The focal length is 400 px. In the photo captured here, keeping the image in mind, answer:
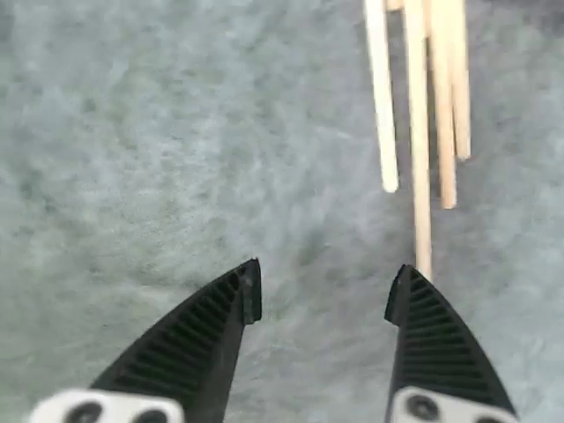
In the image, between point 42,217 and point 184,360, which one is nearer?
point 184,360

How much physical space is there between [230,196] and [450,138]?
95mm

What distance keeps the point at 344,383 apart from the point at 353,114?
0.155m

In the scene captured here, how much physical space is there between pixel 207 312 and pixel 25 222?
89mm

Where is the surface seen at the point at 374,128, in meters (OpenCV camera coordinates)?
(0.038, -0.032, 0.160)

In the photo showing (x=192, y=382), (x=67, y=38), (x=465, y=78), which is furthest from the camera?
(x=465, y=78)

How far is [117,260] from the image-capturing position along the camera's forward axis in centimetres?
16.3

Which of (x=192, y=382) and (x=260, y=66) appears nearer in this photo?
(x=192, y=382)

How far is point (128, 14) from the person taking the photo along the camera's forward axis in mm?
126

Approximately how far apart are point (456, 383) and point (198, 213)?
0.363ft

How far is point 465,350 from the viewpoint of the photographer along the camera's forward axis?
0.296ft

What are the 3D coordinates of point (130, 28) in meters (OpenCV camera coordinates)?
(-0.047, -0.057, 0.128)

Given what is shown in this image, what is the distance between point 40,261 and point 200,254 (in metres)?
0.061

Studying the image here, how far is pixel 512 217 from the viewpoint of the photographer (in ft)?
0.647

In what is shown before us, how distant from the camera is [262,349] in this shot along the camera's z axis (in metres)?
0.203

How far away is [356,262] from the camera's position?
0.190m

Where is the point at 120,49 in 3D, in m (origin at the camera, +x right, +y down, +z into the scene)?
(-0.051, -0.051, 0.130)

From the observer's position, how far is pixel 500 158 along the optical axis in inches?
7.09

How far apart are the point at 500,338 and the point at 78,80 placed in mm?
257

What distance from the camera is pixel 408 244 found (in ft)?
0.627

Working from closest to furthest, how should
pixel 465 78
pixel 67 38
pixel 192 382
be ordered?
pixel 192 382 → pixel 67 38 → pixel 465 78

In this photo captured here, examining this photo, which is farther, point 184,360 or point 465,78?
point 465,78

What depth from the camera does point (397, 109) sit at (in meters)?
0.159
